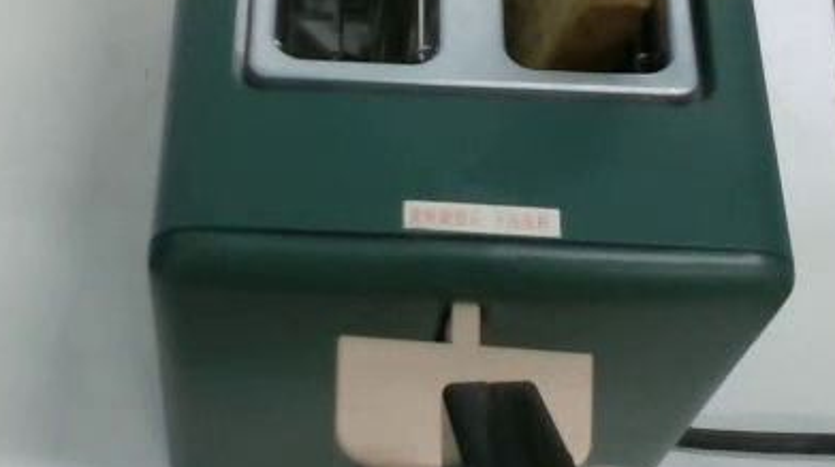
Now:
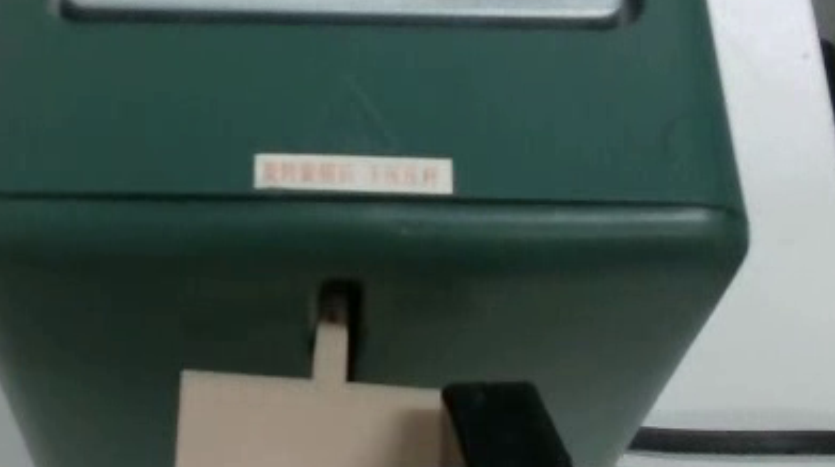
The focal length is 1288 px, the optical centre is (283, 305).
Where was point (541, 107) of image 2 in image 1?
[631, 169]
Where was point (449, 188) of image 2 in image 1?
[558, 233]
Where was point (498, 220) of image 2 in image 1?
[596, 260]
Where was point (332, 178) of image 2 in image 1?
[464, 222]
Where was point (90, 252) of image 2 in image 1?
[270, 275]
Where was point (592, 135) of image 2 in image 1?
[672, 193]
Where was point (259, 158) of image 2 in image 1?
[407, 204]
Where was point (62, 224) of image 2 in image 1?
[250, 253]
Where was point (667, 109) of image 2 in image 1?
[732, 174]
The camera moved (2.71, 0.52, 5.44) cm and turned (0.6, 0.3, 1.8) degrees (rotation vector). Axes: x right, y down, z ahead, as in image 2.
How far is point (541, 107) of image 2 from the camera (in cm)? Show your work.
In image 1: (631, 169)
Lens distortion: small
With the camera's turn undone = (631, 169) rotated by (-0.6, -0.3, -1.8) degrees = (619, 172)
Shift in x = 619 − 541 = 78 px
Pixels from centre = 619 − 283 = 336 px
Depth = (focal length × move right − pixels from centre × move ahead) / shift = (1288 × 2.71 − 336 × 5.44) / 78 = (3490.48 − 1827.84) / 78 = 1662.64 / 78 = 21.3 cm
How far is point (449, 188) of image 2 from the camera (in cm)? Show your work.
In image 1: (558, 233)
Lens distortion: small
With the camera's turn undone = (558, 233) rotated by (-0.6, -0.3, -1.8) degrees = (549, 238)
Shift in x = 549 − 449 = 100 px
Pixels from centre = 549 − 283 = 266 px
Depth = (focal length × move right − pixels from centre × move ahead) / shift = (1288 × 2.71 − 266 × 5.44) / 100 = (3490.48 − 1447.04) / 100 = 2043.44 / 100 = 20.4 cm
